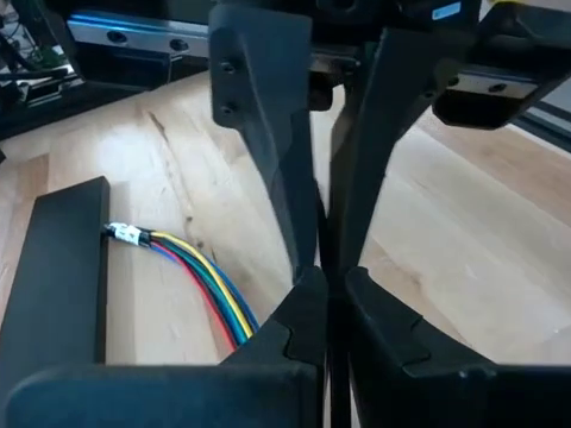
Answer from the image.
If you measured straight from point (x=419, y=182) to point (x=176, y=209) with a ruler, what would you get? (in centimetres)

Approximately 15.7 cm

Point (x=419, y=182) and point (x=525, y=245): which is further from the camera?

Point (x=419, y=182)

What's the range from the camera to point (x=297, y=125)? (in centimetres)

Approximately 11.4 cm

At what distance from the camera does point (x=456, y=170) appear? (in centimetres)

Approximately 23.8 cm

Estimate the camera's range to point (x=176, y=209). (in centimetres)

Approximately 25.8 cm

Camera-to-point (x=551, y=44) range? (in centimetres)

Approximately 12.2 cm

